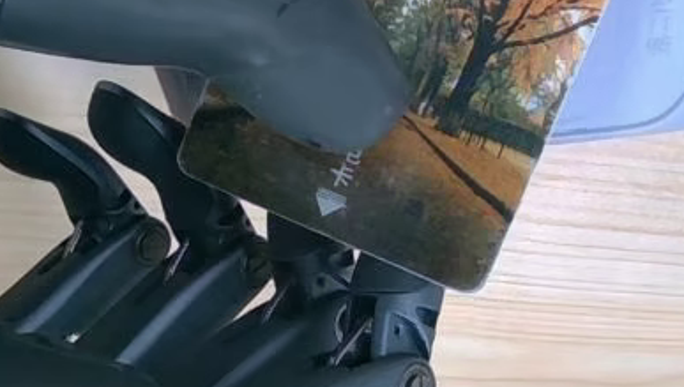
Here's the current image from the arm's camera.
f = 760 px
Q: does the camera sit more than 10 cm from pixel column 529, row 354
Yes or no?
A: yes
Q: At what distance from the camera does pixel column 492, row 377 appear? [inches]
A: 9.2 in
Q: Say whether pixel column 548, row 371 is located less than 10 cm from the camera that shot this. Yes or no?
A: no
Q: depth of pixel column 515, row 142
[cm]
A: 12.8 cm
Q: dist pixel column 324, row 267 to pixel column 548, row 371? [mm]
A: 123 mm
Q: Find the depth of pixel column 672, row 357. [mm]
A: 222 mm
